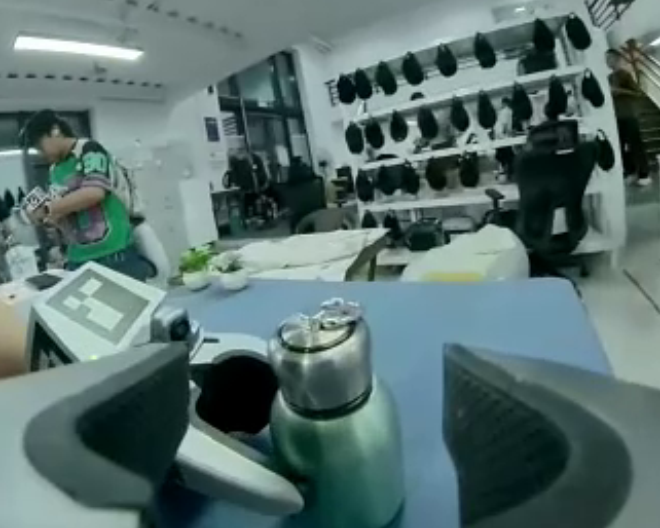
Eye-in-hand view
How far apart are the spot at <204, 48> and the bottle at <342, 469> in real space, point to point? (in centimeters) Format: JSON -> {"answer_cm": 416}
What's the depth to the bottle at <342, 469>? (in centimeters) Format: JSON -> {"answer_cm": 16}
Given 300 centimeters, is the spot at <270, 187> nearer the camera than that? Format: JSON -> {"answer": false}
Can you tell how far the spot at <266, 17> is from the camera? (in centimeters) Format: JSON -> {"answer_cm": 263}
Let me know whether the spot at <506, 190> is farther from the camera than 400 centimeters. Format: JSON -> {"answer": false}
